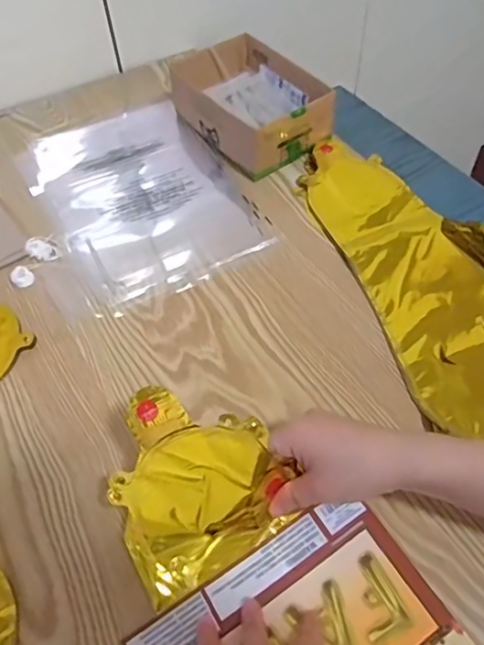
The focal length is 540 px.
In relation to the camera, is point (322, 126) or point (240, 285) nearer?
point (240, 285)

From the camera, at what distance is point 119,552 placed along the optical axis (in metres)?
0.41

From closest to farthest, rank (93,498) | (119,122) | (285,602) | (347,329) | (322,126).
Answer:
(285,602), (93,498), (347,329), (322,126), (119,122)

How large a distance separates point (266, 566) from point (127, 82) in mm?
685

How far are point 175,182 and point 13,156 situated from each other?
22.0cm

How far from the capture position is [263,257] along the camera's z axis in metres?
0.58

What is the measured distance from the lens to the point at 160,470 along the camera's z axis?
15.69 inches

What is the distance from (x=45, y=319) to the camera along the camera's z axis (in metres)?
0.54

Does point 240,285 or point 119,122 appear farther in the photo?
point 119,122

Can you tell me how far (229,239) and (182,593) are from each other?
1.138ft

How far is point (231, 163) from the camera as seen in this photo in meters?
0.66

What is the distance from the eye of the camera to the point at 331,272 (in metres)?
0.56

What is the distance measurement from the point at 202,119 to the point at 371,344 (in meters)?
0.36

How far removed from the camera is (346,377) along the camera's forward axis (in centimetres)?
48.7

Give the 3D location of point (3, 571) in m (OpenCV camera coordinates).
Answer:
(-0.172, 0.179, 0.400)

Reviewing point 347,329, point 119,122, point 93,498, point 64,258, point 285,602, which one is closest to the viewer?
point 285,602

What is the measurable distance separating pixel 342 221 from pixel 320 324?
14.2 cm

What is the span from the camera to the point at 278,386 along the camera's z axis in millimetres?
484

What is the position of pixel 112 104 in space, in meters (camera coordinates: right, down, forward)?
(-0.182, -0.306, 0.753)

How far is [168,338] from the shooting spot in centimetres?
51.8

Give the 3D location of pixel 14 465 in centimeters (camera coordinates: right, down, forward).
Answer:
(-18.6, 11.7, 45.0)

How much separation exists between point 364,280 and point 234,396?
180mm

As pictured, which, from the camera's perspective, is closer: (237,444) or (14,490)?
(237,444)
